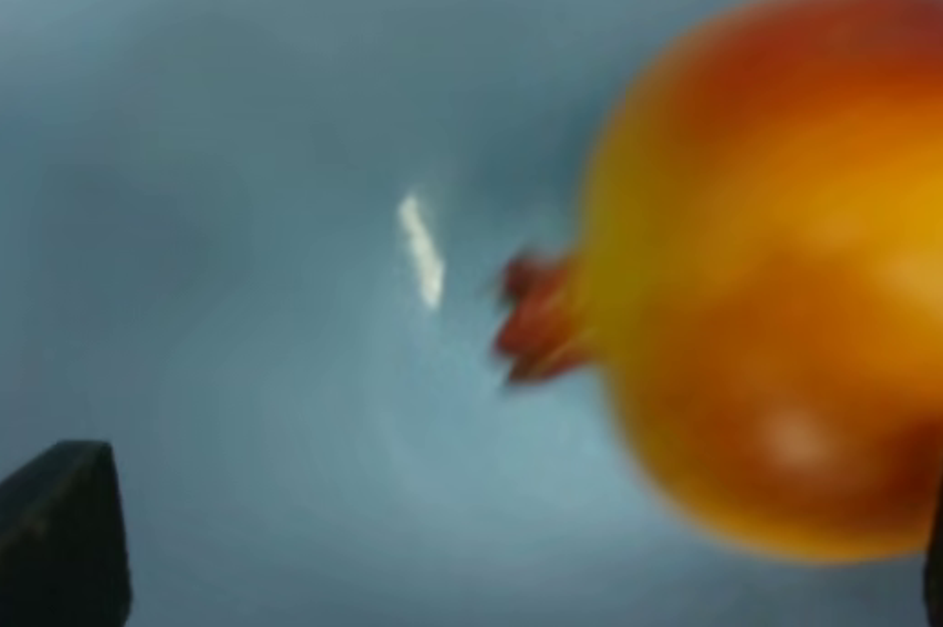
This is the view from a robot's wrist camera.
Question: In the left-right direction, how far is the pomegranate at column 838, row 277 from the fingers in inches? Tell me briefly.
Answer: My estimate is 1.4 inches right.

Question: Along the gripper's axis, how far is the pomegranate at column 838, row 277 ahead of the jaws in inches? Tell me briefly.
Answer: About 0.8 inches.

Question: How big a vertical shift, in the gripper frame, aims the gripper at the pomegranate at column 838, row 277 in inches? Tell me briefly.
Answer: Shift 0.8 inches up to line up.

